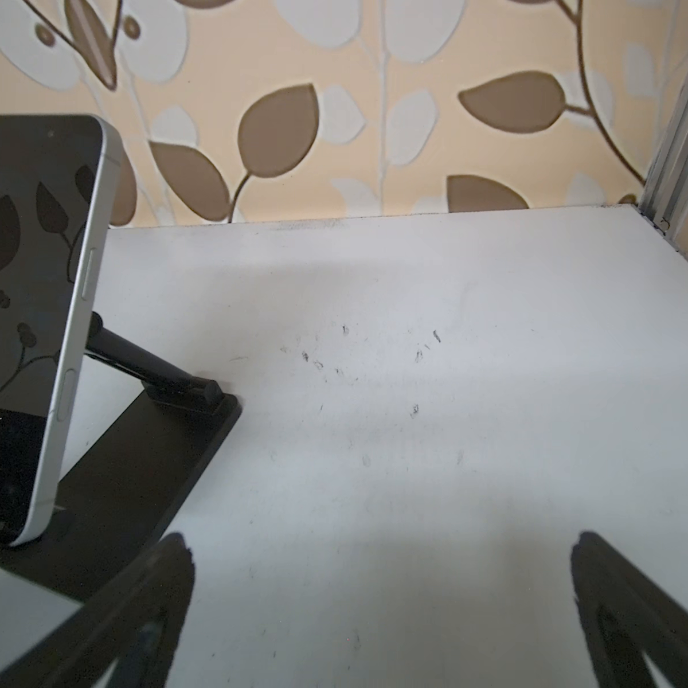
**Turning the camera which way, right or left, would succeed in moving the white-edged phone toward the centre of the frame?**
Left.

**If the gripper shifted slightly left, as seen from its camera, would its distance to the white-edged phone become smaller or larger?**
Smaller.

